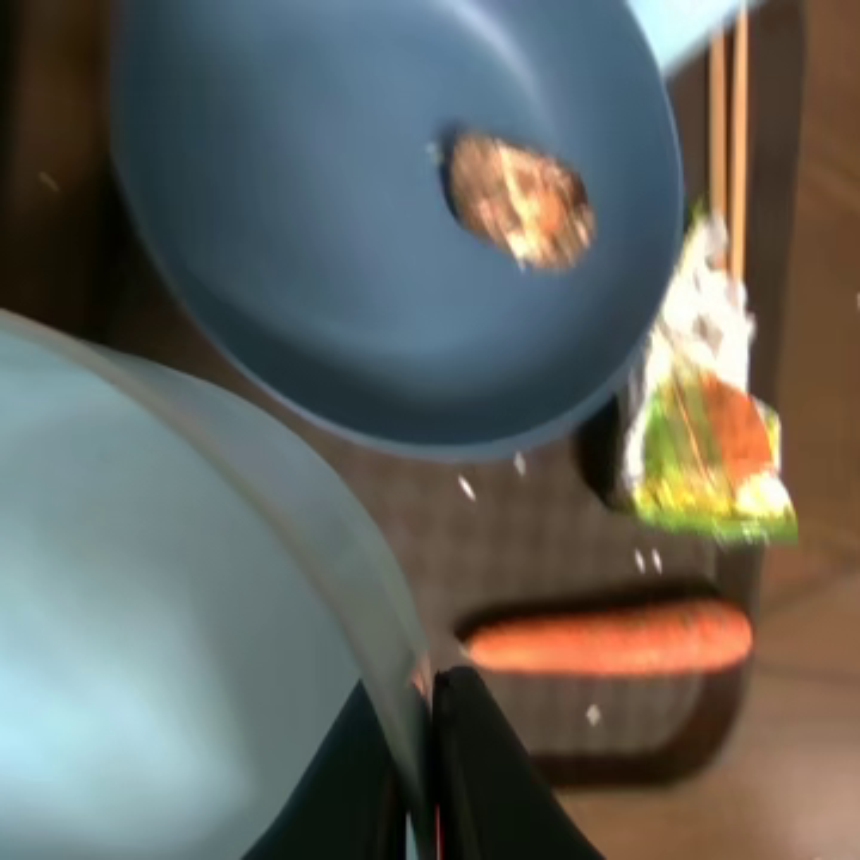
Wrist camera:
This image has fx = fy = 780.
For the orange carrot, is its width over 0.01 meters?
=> Yes
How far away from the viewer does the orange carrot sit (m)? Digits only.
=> 0.312
